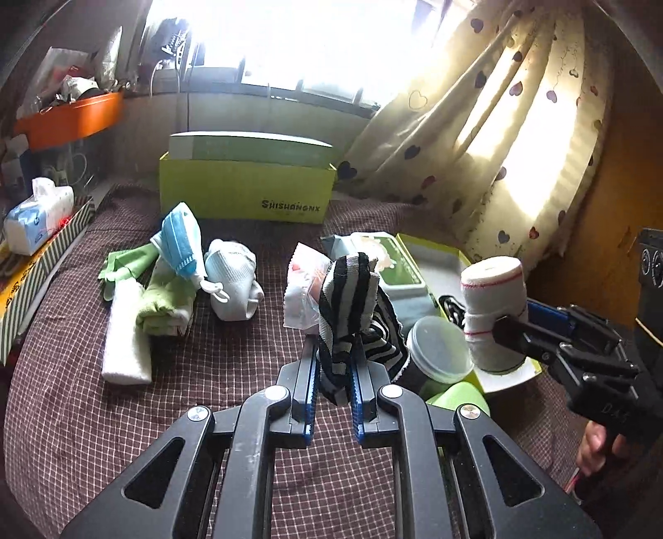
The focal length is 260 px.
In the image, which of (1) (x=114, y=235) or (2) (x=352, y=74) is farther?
(2) (x=352, y=74)

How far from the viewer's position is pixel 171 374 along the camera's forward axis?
0.576 ft

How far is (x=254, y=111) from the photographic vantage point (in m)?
0.457

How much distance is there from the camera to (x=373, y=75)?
0.461 meters

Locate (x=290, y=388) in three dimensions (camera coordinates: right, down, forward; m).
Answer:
(-0.014, 0.039, 0.084)

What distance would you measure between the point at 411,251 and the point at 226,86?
523 mm

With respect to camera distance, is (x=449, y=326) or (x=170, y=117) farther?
(x=170, y=117)

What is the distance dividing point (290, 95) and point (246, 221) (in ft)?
1.086

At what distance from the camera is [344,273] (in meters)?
0.102

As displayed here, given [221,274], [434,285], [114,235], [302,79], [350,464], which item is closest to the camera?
[350,464]

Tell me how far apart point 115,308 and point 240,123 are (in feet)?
1.544

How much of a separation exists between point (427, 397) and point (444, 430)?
16.5 cm

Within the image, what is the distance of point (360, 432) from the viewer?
0.218 feet

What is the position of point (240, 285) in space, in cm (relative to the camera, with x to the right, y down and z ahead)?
(-8.2, 0.7, 22.4)

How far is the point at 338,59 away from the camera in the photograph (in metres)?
0.430

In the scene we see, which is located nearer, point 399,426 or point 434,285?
point 399,426

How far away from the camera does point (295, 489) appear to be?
13.7 centimetres

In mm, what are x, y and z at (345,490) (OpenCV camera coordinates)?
(12, 159, 143)

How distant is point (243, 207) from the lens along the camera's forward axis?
0.362 m

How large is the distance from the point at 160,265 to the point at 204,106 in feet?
1.378

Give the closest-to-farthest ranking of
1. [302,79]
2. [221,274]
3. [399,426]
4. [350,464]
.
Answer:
[399,426] < [350,464] < [221,274] < [302,79]

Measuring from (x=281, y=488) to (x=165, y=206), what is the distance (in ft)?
1.267

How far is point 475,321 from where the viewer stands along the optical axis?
0.139 m
